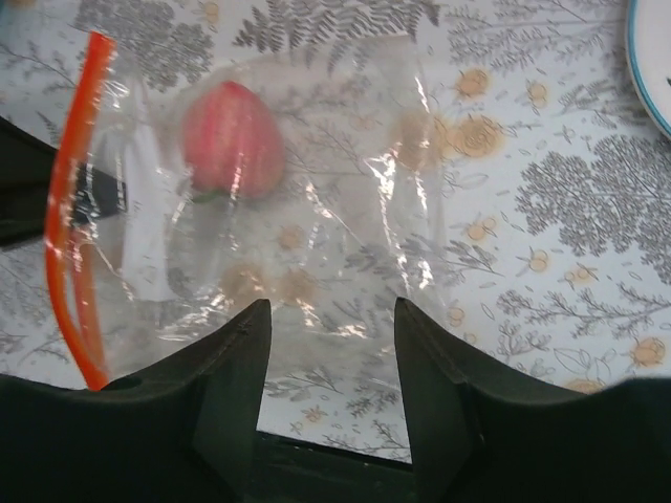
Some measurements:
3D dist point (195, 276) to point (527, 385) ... 11.4 inches
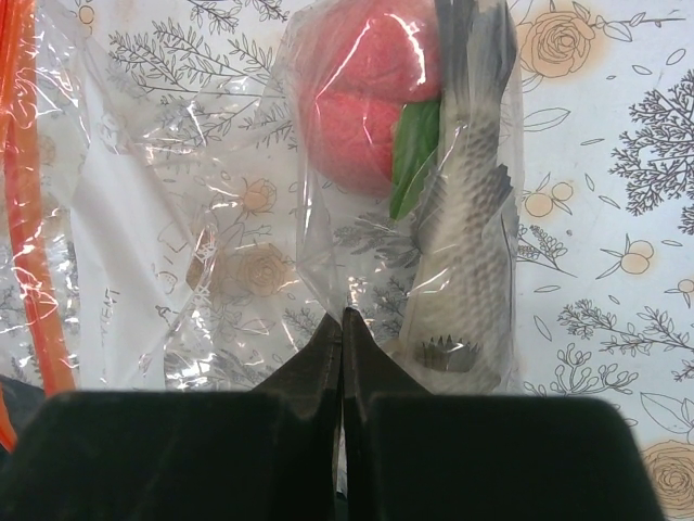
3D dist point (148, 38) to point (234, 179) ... 3.4 inches
